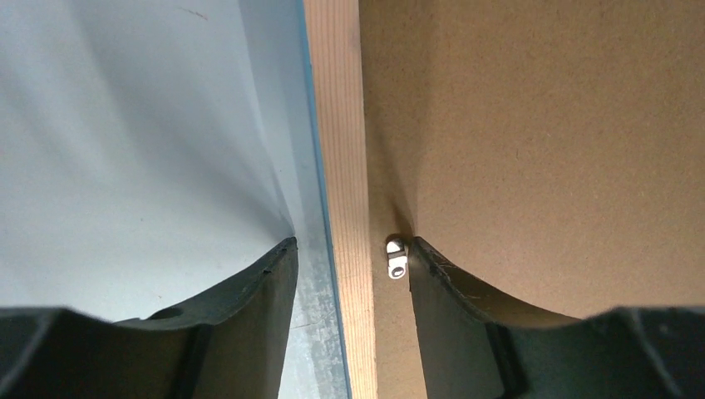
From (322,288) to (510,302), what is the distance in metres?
0.10

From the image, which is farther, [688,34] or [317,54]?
[688,34]

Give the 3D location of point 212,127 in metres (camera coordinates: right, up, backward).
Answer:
(-0.048, 0.024, -0.120)

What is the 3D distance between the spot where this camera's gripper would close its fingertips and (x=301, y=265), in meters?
0.03

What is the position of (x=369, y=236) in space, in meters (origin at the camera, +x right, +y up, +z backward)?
(0.006, -0.015, -0.150)

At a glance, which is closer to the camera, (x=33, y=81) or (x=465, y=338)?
(x=465, y=338)

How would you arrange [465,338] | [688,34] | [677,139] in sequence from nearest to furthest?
1. [465,338]
2. [688,34]
3. [677,139]

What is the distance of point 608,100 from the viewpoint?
13.9cm

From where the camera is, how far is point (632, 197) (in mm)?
166

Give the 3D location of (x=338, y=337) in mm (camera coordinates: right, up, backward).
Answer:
(-9, -72, -187)

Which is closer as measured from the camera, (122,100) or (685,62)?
(122,100)

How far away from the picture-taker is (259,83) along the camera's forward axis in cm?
11.6

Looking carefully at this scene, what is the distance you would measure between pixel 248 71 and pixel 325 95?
0.083 ft

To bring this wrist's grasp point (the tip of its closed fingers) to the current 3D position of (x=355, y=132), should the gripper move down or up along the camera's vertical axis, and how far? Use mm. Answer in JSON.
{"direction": "up", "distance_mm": 42}

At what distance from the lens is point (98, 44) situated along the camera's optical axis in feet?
0.33

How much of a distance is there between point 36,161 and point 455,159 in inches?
5.65

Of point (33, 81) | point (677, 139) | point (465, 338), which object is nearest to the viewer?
point (465, 338)

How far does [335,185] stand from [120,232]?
0.08 metres

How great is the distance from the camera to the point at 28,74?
0.10 m

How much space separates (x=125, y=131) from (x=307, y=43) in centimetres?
6.5

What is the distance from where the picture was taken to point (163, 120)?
0.378 ft

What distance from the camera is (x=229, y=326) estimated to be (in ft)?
0.23

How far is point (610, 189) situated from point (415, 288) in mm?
108

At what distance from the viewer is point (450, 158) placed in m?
0.14

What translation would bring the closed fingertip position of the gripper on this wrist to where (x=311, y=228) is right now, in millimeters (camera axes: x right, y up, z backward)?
(-17, 7, 0)

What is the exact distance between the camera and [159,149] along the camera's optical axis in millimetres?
120

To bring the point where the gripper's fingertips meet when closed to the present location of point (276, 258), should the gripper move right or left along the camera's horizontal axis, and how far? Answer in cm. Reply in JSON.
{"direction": "left", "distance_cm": 2.4}
